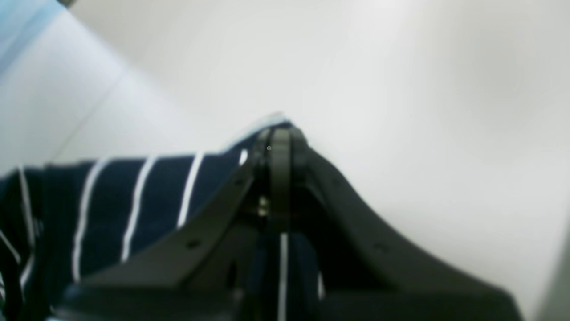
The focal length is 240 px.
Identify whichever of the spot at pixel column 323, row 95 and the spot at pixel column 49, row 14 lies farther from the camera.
the spot at pixel column 49, row 14
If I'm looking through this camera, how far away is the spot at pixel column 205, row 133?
around 0.231 metres
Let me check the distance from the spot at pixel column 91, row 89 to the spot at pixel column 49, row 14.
around 0.241 metres
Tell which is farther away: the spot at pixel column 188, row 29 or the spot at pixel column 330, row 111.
the spot at pixel column 188, row 29
